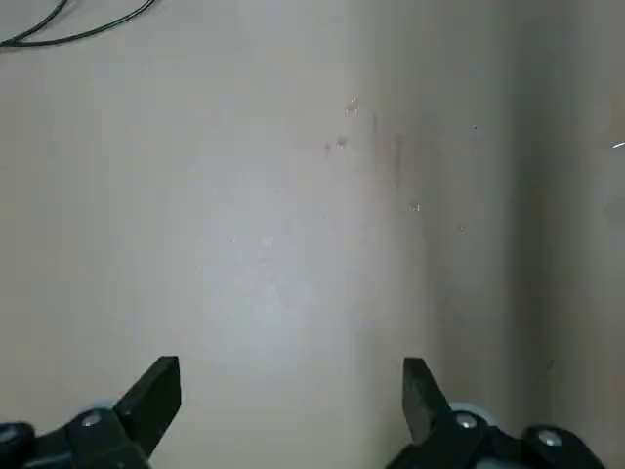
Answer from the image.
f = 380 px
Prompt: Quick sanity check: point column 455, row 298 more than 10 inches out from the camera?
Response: Yes.

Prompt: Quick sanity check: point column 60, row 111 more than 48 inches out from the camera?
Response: No.

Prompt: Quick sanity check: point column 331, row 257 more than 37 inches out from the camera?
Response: No.

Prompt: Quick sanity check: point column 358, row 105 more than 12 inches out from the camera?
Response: Yes.

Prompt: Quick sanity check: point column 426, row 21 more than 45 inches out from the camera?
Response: No.

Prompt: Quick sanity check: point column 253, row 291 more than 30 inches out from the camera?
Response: No.

